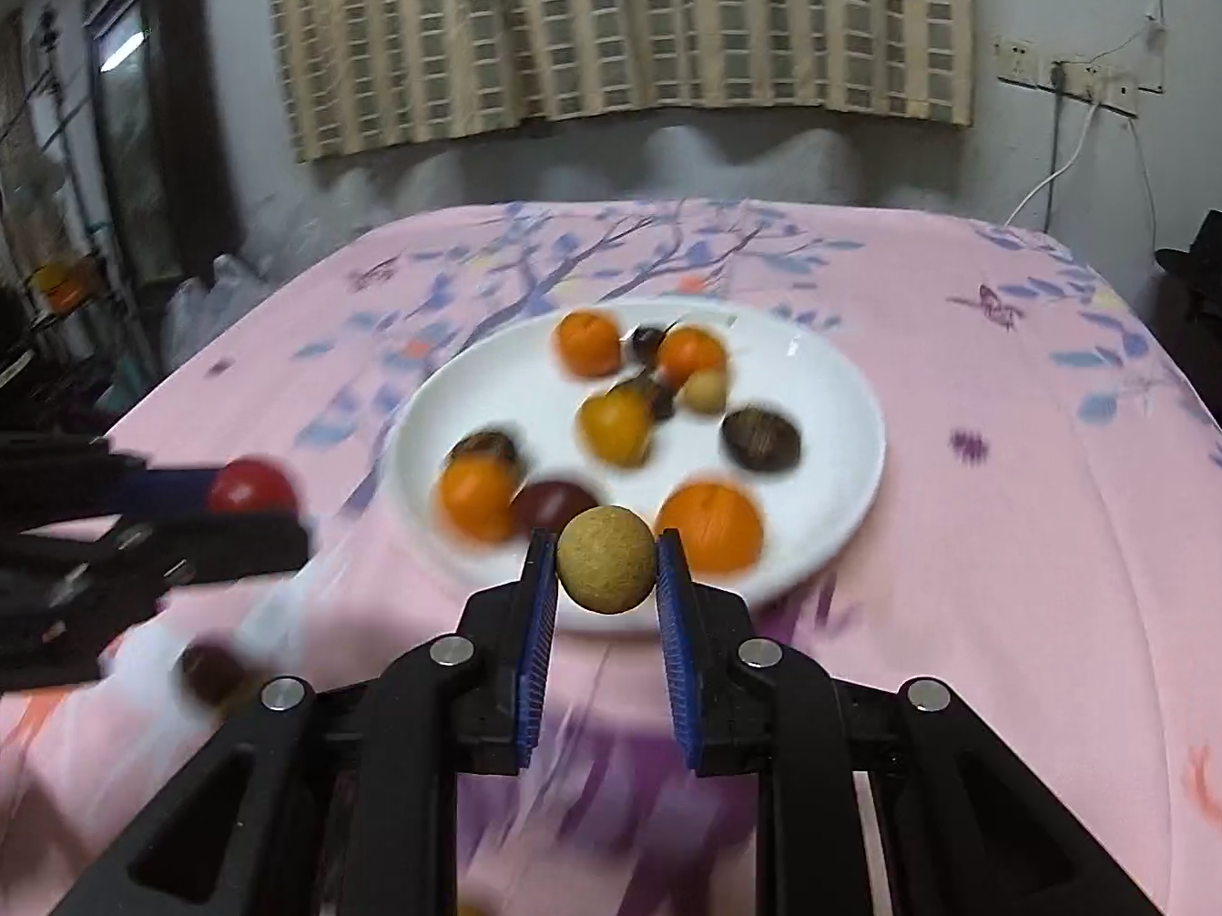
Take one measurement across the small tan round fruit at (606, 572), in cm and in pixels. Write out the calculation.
Physical size ≈ 2.5 cm
Endpoints: (606, 505), (606, 614)
Size in the image = 614 - 505 = 109 px
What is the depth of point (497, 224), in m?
0.645
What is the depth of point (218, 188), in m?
1.260
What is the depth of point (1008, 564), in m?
0.202
